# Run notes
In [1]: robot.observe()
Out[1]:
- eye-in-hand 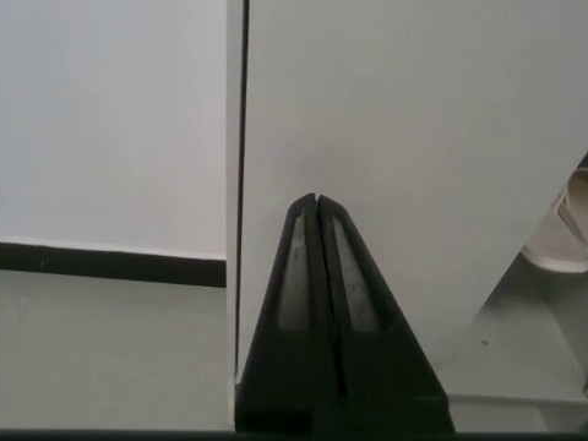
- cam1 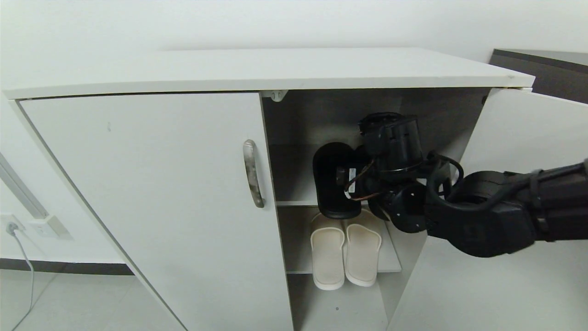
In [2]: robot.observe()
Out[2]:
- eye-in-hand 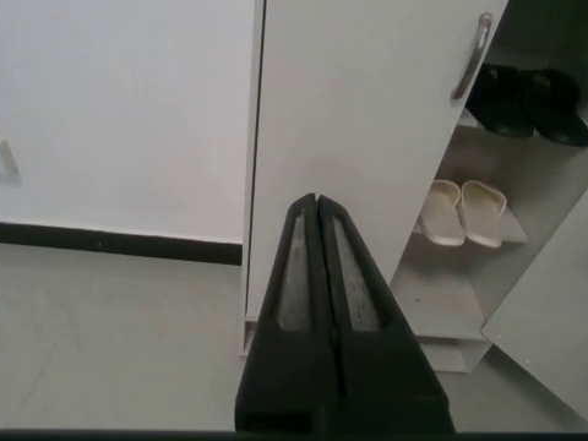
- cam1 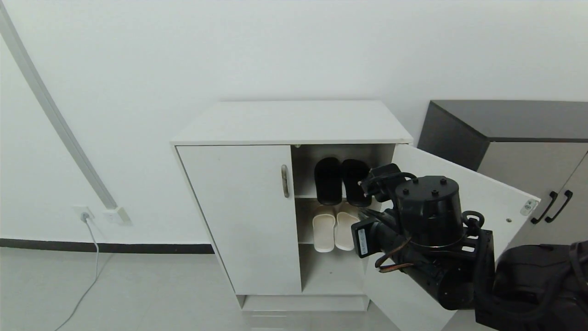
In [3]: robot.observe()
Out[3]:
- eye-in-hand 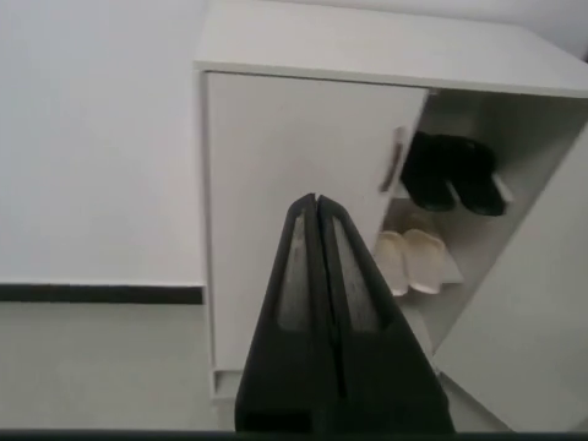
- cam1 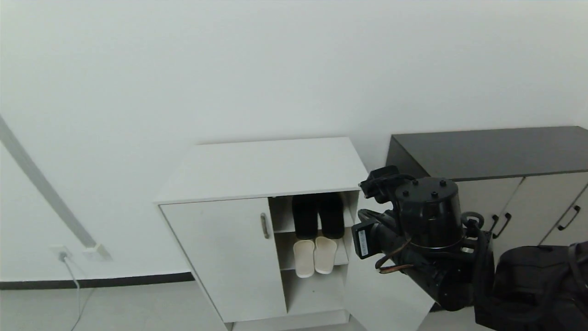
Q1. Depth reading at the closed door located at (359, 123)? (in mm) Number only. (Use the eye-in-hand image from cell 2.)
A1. 459

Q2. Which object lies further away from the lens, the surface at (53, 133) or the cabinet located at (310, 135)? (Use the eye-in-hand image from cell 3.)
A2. surface at (53, 133)

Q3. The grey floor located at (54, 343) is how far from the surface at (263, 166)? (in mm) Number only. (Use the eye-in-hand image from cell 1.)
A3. 539

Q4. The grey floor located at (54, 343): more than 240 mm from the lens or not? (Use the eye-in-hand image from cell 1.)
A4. Yes.

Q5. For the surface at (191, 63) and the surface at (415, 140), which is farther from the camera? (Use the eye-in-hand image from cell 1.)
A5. surface at (191, 63)

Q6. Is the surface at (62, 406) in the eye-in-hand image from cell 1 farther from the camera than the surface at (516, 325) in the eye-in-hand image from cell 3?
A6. No.

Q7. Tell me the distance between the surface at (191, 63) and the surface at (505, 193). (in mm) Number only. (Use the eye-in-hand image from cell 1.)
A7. 370

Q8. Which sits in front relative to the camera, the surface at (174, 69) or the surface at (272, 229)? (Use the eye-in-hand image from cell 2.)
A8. surface at (272, 229)

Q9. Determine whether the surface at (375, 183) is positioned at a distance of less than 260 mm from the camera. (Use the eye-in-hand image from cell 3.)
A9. No.

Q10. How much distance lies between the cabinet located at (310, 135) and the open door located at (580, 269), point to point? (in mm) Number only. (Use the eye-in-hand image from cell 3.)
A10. 426

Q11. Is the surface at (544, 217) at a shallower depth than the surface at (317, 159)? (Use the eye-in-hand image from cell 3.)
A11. No.

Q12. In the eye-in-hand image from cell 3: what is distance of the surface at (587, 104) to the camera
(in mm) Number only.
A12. 489

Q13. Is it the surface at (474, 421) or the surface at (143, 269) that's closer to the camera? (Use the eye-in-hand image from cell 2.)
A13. surface at (474, 421)

